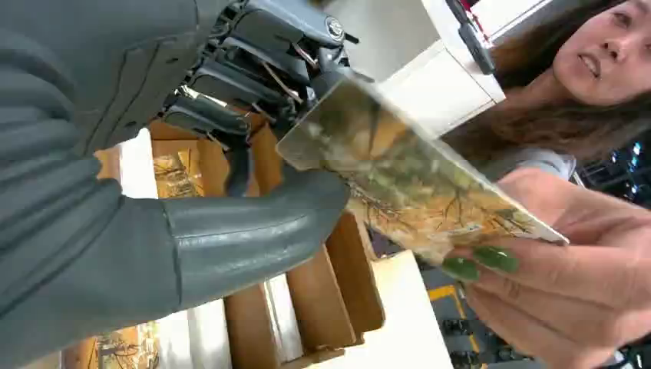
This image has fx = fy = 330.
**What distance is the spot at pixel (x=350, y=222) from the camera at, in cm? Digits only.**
25.5

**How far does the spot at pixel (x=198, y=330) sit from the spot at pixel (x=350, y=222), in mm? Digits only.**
127

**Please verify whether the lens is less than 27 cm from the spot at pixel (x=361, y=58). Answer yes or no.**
No.

